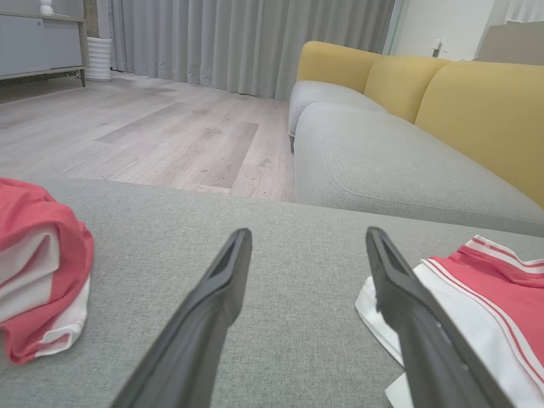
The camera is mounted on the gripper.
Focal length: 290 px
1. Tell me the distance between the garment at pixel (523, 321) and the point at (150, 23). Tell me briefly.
approx 12.9 feet
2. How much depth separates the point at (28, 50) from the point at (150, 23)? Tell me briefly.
by 4.3 feet
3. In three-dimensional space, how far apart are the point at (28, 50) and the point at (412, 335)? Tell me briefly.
Roughly 8.5 feet.
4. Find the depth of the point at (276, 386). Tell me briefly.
Maybe 0.6 feet.
